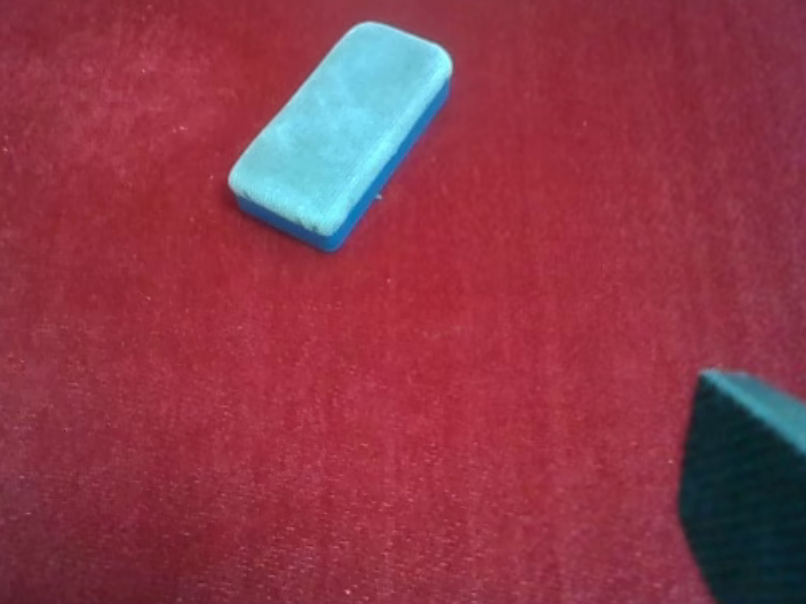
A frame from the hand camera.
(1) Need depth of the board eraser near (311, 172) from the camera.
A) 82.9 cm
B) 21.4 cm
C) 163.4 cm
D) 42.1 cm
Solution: D
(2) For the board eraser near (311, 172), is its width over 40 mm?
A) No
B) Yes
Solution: B
